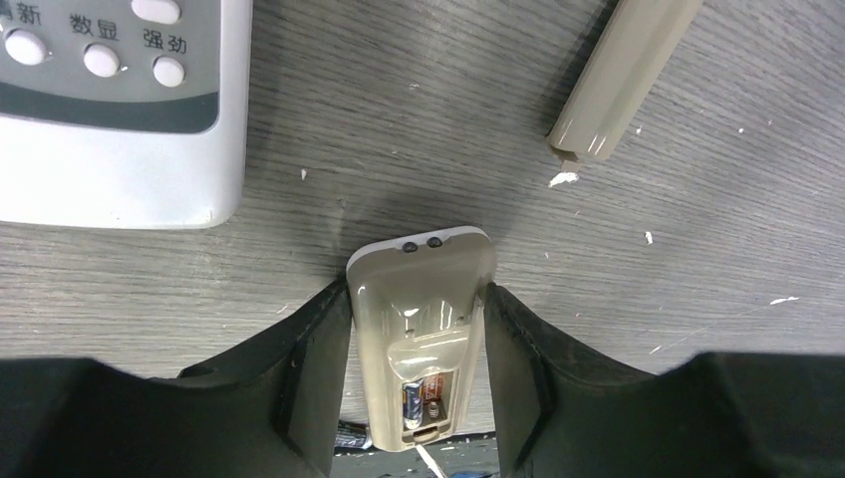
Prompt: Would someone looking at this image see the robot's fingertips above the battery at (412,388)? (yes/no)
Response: yes

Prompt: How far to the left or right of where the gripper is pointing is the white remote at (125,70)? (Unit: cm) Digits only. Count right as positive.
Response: -4.7

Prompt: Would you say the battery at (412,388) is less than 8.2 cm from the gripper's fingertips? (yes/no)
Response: yes

